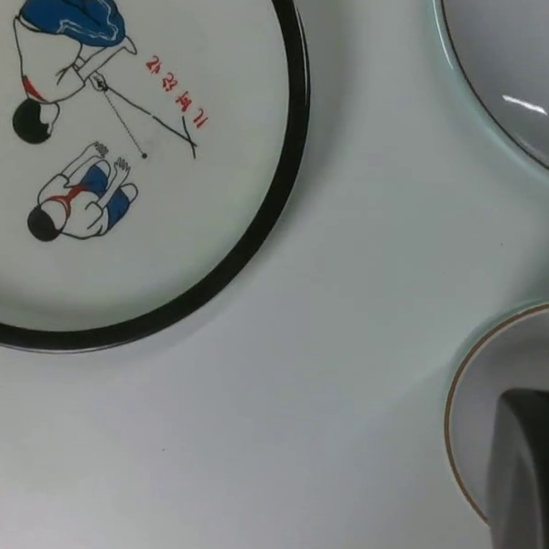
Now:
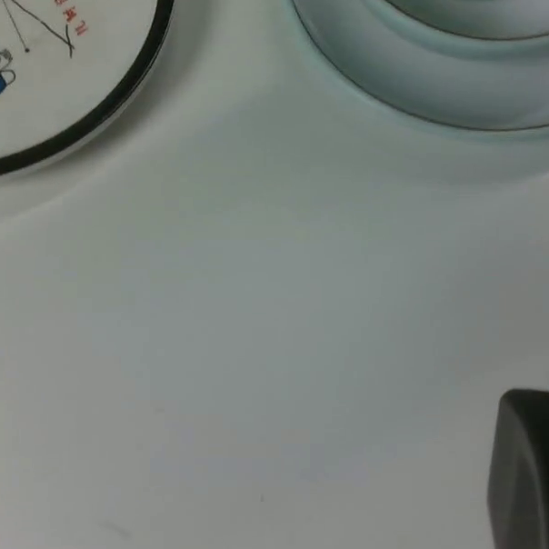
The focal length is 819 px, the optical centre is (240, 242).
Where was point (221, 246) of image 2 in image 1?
[399, 371]
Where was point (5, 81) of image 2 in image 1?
[128, 198]
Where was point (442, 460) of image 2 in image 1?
out of view
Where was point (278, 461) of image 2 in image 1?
out of view
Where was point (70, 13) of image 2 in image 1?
[184, 100]
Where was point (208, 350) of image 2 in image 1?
[401, 492]
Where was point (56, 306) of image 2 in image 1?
[230, 452]
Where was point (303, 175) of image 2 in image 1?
[486, 276]
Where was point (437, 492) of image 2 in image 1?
out of view
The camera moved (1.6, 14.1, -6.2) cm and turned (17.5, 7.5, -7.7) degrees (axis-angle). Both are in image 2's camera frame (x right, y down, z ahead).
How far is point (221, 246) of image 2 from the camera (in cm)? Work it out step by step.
In image 1: (399, 371)
Lens distortion: small
Corrected for the turn = (399, 371) rotated by (-17.5, -7.5, 7.7) degrees = (262, 660)
Shift in y = 660 - 246 = 414 px
Pixels from centre = 660 - 242 = 418 px
Depth = (focal length * move down - pixels from centre * move ahead) / shift = (819 * 14.1 - 418 * (-6.2)) / 414 = (11547.9 - (-2591.6)) / 414 = 14139.5 / 414 = 34.2 cm
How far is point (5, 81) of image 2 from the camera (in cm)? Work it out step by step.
In image 1: (128, 198)
Lens distortion: small
Corrected for the turn = (128, 198) rotated by (-17.5, -7.5, 7.7) degrees = (1, 431)
Shift in y = 431 - 81 = 350 px
Pixels from centre = 431 - 242 = 189 px
Depth = (focal length * move down - pixels from centre * move ahead) / shift = (819 * 14.1 - 189 * (-6.2)) / 350 = (11547.9 - (-1171.8)) / 350 = 12719.7 / 350 = 36.3 cm
